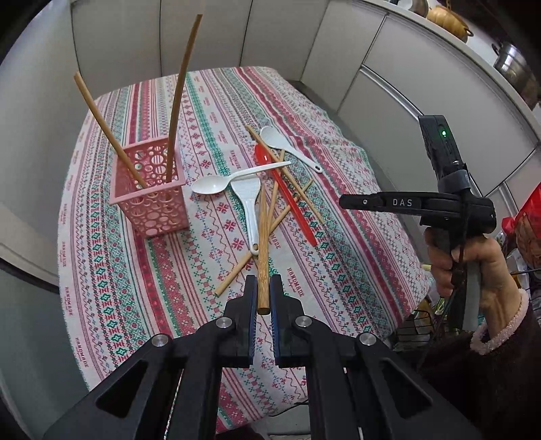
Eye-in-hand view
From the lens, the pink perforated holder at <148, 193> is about 0.167 m away.
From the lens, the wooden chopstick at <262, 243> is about 0.150 m away.
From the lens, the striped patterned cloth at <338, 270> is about 0.288 m away.
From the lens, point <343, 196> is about 0.245 m away.
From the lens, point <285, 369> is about 0.211 m away.
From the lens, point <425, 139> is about 0.142 m away.
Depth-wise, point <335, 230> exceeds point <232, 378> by 0.121 m.
